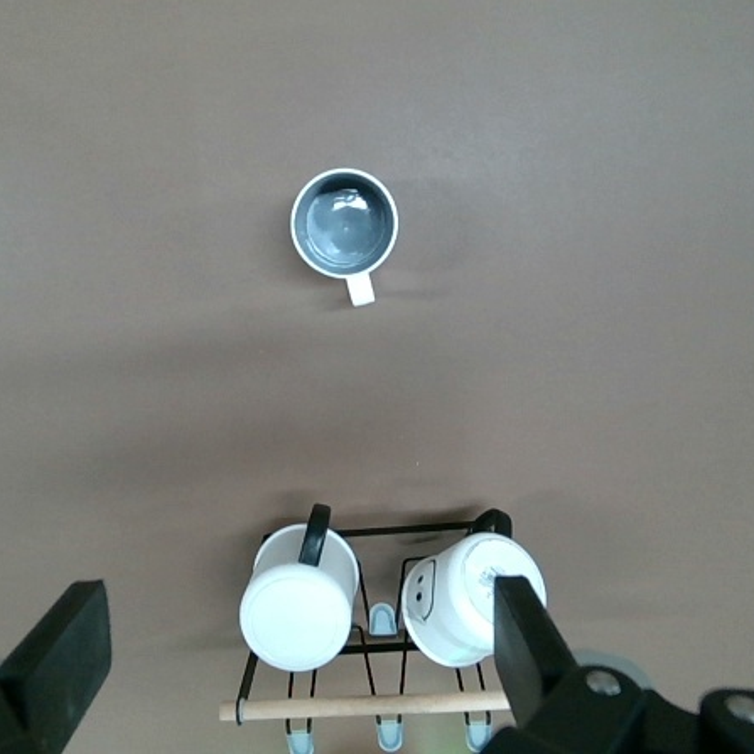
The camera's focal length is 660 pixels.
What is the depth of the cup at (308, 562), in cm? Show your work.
Real size ≈ 12.8 cm
Edges: (282, 669), (323, 505)
Size in the image = √((323 − 282)² + (669 − 505)²) = 169 px
Depth = focal length × real size ÷ size in the image = 660 × 12.8 ÷ 169 = 50.0 cm
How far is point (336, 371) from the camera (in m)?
0.618
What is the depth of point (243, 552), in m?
0.654
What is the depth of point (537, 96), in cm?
56.8
